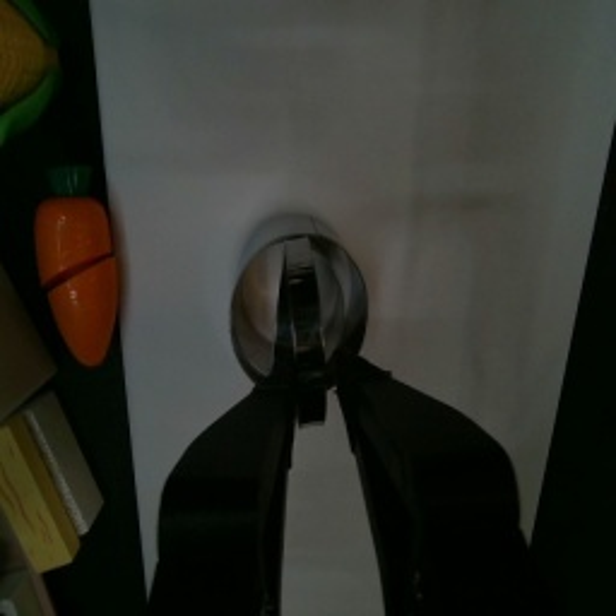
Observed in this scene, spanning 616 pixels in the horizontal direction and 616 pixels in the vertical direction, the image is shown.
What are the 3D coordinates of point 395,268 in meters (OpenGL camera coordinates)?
(0.050, 0.018, -0.218)

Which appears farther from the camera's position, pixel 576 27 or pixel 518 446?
pixel 518 446

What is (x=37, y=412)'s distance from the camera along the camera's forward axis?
0.731ft

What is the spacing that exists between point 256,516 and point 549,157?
21.4cm

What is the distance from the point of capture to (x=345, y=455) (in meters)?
0.252

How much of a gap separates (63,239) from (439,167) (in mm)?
197

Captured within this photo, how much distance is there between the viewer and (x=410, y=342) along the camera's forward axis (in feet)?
0.758

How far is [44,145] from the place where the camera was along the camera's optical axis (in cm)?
19.8

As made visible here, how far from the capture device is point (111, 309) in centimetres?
20.8

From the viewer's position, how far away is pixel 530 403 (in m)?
0.243

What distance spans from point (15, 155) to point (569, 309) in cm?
32.1

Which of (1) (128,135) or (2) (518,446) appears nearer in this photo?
(1) (128,135)

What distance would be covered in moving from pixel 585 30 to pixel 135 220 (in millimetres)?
245

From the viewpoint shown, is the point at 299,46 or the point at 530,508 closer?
the point at 299,46

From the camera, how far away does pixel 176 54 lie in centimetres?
18.7

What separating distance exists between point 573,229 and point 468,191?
0.066 meters

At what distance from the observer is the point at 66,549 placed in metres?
0.228

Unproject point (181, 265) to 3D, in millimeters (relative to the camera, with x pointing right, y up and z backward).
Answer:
(-73, 19, -216)

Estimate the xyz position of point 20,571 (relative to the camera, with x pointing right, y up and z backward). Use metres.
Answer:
(-0.204, -0.138, -0.264)

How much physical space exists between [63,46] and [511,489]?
233 millimetres

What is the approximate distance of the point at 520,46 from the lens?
18.8 centimetres
